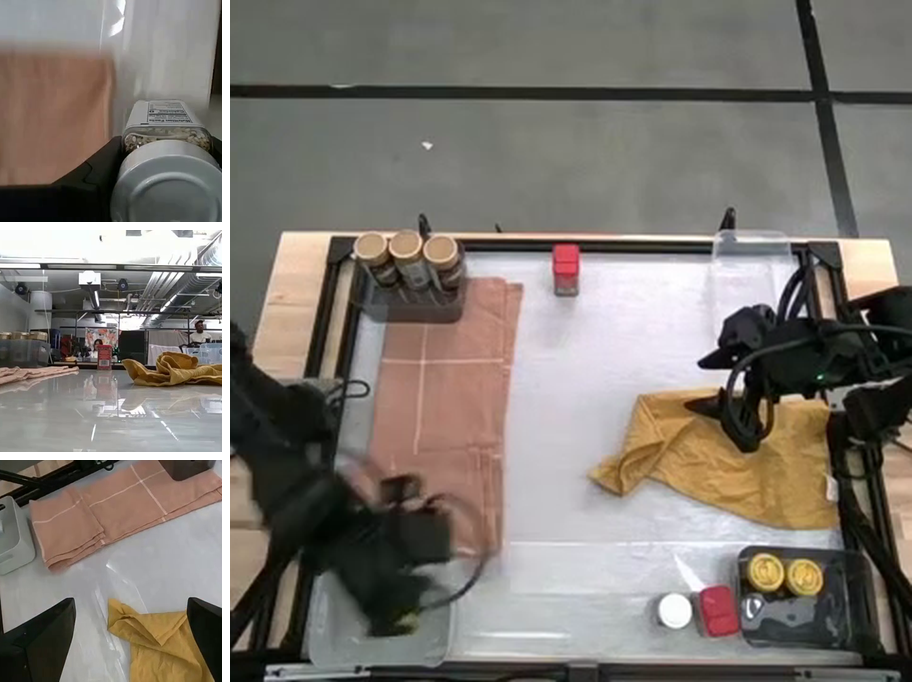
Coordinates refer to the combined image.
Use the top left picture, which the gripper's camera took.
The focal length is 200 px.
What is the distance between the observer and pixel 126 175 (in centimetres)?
6.7

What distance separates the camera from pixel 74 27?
29.8 centimetres

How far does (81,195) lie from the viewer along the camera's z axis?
57mm

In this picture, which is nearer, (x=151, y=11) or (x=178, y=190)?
(x=178, y=190)

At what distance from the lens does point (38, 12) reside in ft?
0.980

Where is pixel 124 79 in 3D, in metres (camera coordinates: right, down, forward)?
(0.021, -0.047, 0.300)

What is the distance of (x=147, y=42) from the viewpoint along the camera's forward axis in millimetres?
294

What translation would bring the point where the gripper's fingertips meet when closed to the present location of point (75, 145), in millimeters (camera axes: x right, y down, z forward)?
(-79, 30, 192)

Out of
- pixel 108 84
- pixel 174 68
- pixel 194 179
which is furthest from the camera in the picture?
pixel 174 68

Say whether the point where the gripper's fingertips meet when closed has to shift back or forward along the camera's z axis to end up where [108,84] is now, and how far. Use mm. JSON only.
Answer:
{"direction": "forward", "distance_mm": 166}

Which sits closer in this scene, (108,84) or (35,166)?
(108,84)

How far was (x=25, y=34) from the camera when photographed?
0.990ft

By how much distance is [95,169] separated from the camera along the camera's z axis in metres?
0.071

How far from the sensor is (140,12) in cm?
29.2

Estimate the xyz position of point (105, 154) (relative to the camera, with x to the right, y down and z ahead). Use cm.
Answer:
(-0.2, 1.8, 8.3)

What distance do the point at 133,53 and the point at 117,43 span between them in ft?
0.091

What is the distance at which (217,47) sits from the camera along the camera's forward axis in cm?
28.9

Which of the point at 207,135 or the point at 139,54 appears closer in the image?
the point at 207,135

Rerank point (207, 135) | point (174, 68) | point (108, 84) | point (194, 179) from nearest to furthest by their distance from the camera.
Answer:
point (194, 179)
point (207, 135)
point (108, 84)
point (174, 68)

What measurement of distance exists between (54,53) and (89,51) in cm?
4.9

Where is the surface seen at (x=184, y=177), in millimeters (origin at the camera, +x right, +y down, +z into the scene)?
(24, 22, 63)

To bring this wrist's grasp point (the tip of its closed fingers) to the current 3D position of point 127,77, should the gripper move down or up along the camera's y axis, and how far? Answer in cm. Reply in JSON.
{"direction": "up", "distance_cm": 7.0}

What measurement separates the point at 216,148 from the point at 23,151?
0.923ft

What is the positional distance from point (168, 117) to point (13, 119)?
0.255 metres

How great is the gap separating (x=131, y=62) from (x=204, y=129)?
22.5 centimetres

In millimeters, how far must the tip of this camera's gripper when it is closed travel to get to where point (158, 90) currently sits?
204

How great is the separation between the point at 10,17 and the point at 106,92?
16.8 centimetres
